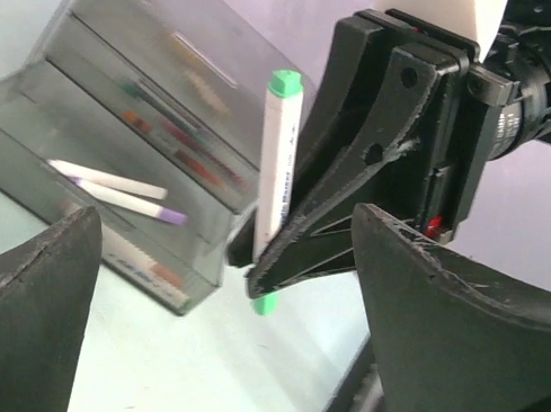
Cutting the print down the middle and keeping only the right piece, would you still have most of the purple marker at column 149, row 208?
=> no
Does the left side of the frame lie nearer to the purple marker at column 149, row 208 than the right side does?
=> yes
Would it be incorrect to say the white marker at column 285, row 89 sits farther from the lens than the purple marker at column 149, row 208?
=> yes
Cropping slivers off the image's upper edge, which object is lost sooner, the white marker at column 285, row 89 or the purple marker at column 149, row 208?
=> the white marker
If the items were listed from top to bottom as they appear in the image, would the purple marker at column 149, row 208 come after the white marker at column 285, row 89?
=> yes
